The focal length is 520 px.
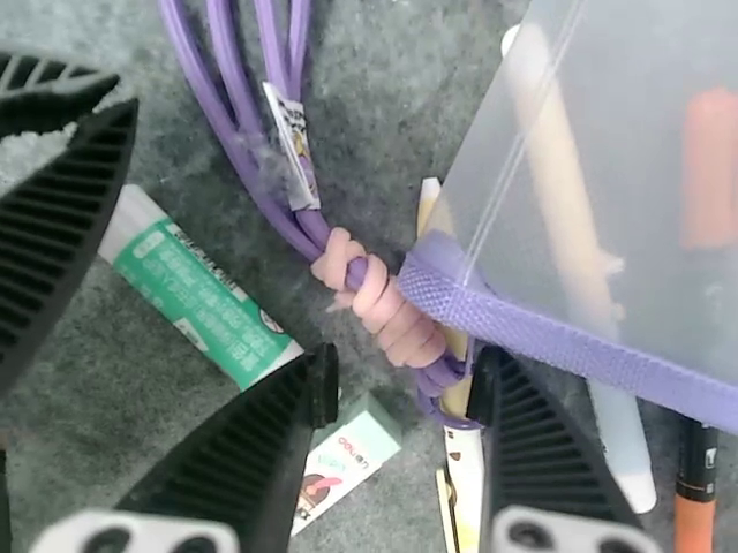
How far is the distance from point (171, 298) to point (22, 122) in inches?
2.01

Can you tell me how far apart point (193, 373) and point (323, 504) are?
0.055 m

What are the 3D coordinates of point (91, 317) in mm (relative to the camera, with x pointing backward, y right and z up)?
(-156, -86, -12)

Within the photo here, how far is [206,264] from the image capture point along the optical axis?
0.140 m

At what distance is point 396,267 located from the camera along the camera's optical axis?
0.502 ft

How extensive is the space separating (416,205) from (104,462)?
0.413 ft

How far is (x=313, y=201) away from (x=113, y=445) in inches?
3.93

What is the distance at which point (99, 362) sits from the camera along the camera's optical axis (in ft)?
0.519

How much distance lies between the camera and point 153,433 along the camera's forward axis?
0.531 ft

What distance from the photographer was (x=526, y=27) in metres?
0.142

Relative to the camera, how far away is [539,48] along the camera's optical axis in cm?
14.1

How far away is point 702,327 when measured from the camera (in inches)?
6.07

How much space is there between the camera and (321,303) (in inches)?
6.08

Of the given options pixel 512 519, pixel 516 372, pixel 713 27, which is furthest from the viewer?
pixel 713 27

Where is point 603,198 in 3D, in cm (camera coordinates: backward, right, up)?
(-14.8, 6.3, 2.2)

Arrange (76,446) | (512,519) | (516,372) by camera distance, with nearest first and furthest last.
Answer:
(512,519)
(516,372)
(76,446)

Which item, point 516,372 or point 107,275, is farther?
point 107,275

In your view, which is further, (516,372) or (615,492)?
(516,372)

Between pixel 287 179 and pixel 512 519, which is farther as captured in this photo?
pixel 287 179

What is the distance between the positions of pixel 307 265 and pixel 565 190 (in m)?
0.077

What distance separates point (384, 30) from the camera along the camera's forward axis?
0.143m

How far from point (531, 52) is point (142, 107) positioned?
10.8cm

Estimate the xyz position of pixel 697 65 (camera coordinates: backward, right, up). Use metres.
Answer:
(-0.144, 0.088, 0.059)
